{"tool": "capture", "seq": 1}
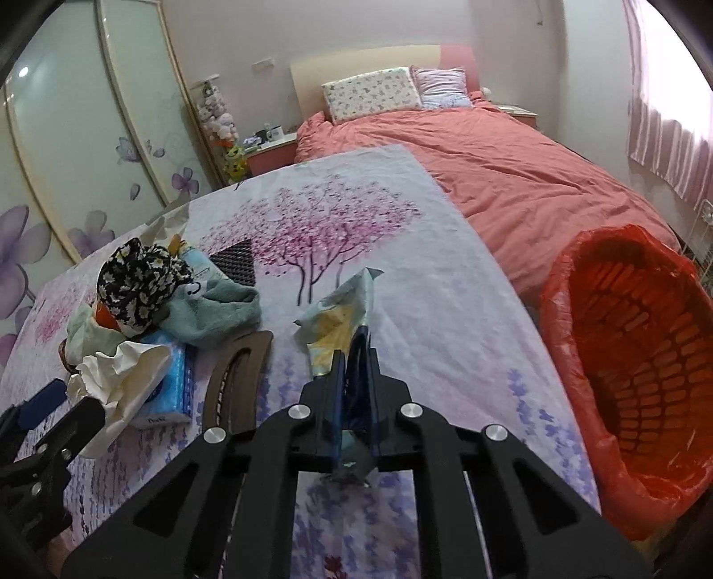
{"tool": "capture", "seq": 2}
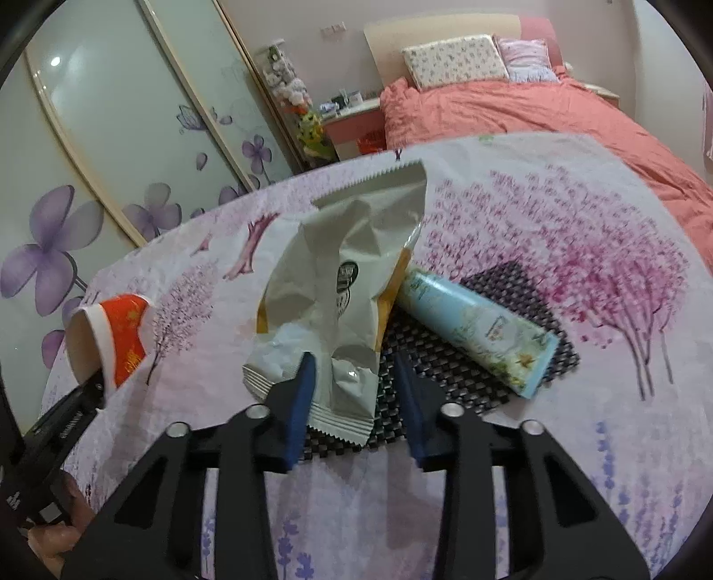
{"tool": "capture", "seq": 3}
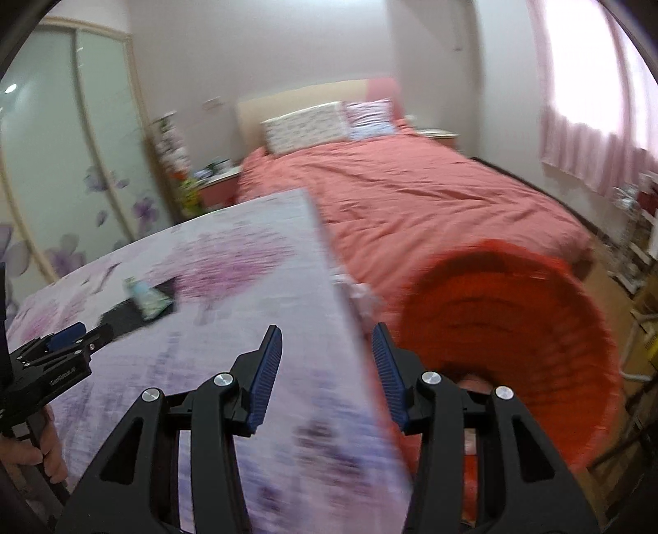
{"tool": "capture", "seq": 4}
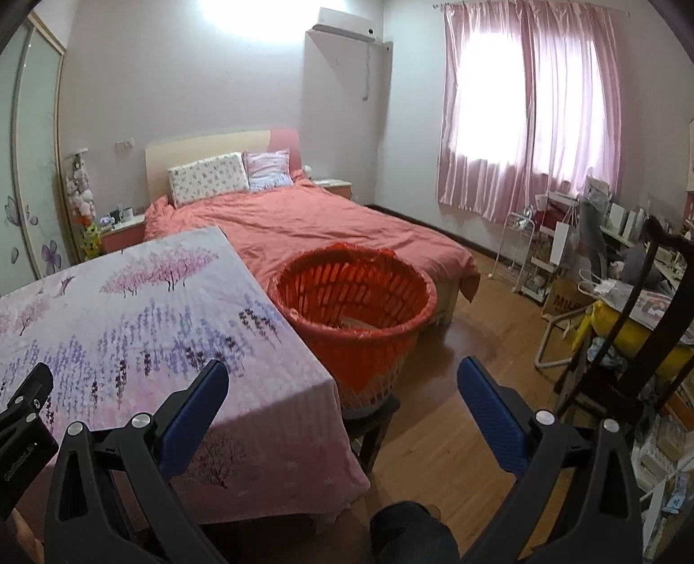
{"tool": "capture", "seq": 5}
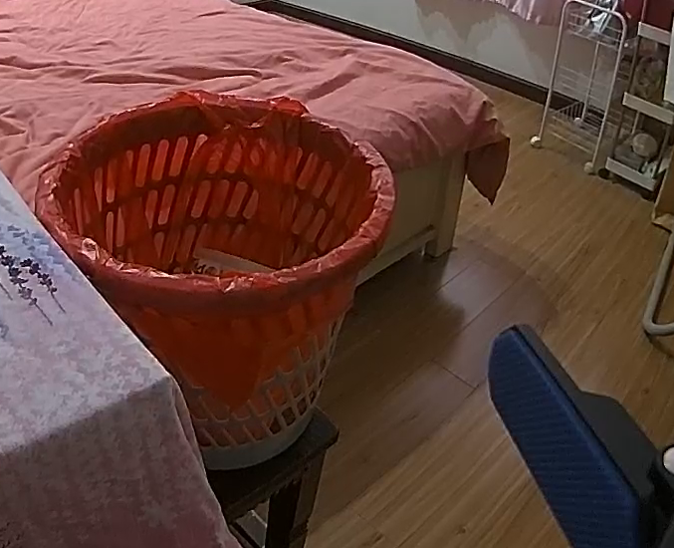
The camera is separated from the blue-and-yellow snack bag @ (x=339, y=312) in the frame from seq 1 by 6.0 inches.
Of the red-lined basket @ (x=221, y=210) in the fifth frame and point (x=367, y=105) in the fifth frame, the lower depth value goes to the red-lined basket @ (x=221, y=210) in the fifth frame.
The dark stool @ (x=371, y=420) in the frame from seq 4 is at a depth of 19.9 inches.
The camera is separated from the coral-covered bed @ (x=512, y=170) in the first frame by 32.3 inches.
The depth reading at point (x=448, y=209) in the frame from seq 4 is 103.3 inches.
